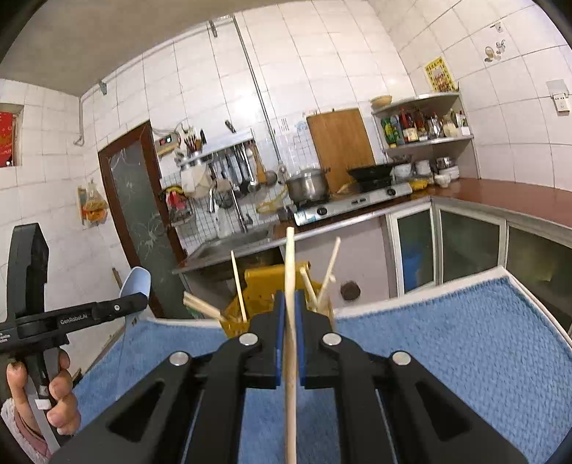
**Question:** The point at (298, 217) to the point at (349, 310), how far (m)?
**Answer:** 0.76 m.

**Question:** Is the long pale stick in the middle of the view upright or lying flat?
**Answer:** It looks upright.

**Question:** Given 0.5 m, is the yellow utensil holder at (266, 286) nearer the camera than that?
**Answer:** Yes.

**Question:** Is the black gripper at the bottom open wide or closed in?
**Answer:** It looks closed in around a pale stick.

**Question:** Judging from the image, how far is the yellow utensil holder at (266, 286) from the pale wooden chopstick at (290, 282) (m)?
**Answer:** 0.23 m.

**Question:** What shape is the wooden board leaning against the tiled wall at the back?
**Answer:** It is roughly rectangular.

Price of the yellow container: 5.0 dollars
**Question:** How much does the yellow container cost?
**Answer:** The yellow container costs 5.0 dollars.

